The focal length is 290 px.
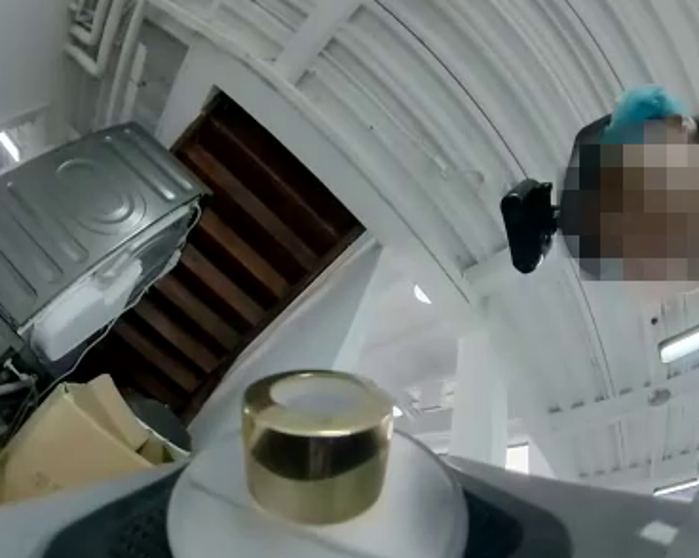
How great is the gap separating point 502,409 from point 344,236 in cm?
147.0

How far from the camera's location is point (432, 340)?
7.459 feet

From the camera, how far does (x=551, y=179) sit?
1.54 meters

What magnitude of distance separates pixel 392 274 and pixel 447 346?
3.054ft

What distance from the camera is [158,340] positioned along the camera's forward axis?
1.94 meters

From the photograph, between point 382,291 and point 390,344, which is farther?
point 390,344

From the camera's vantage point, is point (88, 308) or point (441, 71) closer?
point (88, 308)

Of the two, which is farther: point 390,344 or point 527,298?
point 390,344

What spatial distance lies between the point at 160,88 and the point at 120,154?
3.974 feet

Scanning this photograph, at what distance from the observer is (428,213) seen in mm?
1855

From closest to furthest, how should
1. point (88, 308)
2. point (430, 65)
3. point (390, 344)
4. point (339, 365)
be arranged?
1. point (88, 308)
2. point (339, 365)
3. point (430, 65)
4. point (390, 344)

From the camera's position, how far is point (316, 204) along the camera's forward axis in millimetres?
1892

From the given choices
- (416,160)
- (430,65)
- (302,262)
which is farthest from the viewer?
(302,262)

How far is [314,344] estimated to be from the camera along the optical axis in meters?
1.40

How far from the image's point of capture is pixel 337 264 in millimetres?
2152

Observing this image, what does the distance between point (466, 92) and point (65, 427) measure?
2018 mm

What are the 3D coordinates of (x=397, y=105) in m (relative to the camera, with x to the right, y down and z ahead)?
(0.291, -1.005, 1.573)

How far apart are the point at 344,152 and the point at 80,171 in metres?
1.25

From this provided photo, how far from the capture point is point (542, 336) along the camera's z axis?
7.078 feet

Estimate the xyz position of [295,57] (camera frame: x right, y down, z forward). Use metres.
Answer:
(-0.259, -1.211, 1.376)

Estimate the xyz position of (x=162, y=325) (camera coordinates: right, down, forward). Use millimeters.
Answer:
(-1411, 323, 1878)

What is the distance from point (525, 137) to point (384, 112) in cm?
80.3

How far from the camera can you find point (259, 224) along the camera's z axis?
184.3 cm
